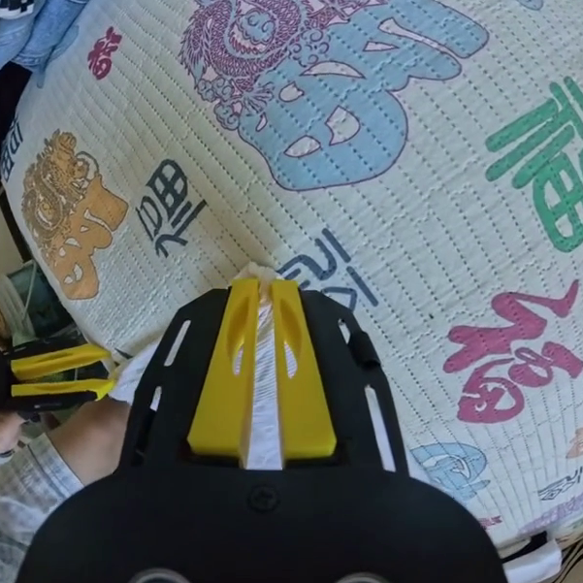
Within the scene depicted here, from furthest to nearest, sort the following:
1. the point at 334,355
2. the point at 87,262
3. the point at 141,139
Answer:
the point at 87,262 > the point at 141,139 > the point at 334,355

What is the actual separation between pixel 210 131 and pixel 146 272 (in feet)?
0.395

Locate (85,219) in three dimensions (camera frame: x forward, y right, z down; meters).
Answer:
(0.205, -0.191, -0.067)

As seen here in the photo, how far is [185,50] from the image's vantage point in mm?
128

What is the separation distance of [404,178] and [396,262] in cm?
4.5

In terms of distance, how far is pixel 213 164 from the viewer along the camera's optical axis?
154 millimetres

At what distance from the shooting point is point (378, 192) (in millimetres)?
134

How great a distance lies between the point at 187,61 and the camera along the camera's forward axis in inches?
5.16

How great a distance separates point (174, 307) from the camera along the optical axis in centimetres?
20.3

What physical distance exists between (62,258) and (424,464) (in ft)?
1.338

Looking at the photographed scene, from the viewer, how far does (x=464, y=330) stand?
0.145 meters

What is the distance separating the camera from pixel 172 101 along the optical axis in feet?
0.475

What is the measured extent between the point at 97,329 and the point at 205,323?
242 millimetres

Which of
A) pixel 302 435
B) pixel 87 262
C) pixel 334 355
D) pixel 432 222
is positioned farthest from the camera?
pixel 87 262

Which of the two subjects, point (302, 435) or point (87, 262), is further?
point (87, 262)

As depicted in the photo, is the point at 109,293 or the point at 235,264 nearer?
the point at 235,264

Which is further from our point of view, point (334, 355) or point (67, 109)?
point (67, 109)

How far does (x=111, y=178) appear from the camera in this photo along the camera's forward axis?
18.3 centimetres

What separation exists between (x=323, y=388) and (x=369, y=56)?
15.7 centimetres

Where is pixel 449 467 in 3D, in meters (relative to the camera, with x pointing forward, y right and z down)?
(0.185, 0.139, 0.149)

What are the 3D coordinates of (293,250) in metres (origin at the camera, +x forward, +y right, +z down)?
(0.159, 0.001, -0.024)

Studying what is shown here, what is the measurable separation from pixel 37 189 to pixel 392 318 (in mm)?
371

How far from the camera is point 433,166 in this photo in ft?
0.399
